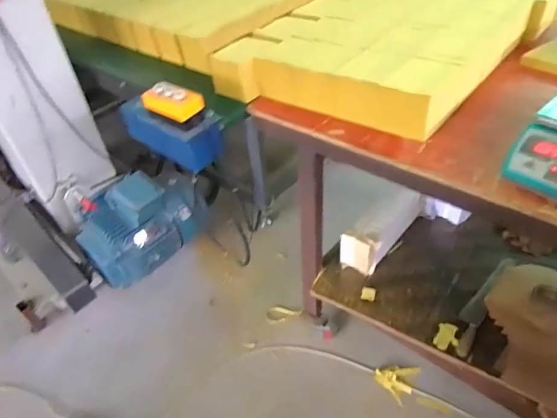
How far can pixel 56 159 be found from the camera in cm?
139.0

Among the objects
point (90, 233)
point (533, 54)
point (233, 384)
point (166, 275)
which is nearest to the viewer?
point (533, 54)

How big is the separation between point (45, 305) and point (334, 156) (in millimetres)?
1267

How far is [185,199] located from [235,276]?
1.318 ft

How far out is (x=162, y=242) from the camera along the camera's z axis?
1529 millimetres

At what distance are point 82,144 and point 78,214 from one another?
25.4 centimetres

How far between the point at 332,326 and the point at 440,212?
21.56 inches

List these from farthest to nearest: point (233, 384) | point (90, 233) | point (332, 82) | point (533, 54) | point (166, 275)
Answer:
1. point (166, 275)
2. point (90, 233)
3. point (233, 384)
4. point (533, 54)
5. point (332, 82)

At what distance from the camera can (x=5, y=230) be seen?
1.53 m

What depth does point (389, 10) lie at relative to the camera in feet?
4.09

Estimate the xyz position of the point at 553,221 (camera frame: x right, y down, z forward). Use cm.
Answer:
(45.1, 2.1, 72.5)

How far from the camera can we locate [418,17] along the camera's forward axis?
45.73 inches

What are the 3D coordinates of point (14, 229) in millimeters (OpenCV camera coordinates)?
(-1023, 80, 1544)

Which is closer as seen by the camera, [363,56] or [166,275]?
[363,56]

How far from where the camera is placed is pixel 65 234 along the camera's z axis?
157.0 cm

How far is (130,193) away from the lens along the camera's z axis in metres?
1.49

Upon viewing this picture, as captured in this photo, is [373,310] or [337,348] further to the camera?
[337,348]

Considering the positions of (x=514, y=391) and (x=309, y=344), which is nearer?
(x=514, y=391)

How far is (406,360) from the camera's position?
1.47 m

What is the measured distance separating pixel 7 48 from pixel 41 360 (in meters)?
1.03

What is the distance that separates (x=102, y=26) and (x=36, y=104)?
0.42 meters

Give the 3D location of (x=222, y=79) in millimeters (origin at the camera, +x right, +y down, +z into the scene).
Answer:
(-148, -342, 1095)

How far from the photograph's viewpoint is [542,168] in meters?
0.75
